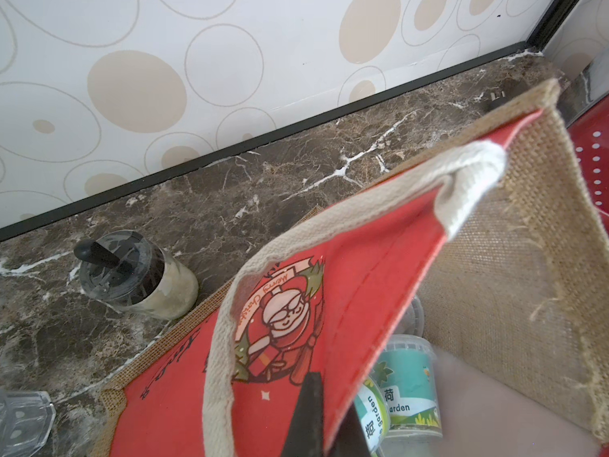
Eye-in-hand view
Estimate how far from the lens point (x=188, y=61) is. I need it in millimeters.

350 mm.

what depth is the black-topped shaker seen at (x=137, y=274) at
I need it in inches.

9.8 in.

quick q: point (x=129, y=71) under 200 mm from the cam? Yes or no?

no

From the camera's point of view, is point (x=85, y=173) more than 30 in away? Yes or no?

no

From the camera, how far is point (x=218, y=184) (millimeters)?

Maybe 417 mm.

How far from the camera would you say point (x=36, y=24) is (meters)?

The depth is 0.274 m.

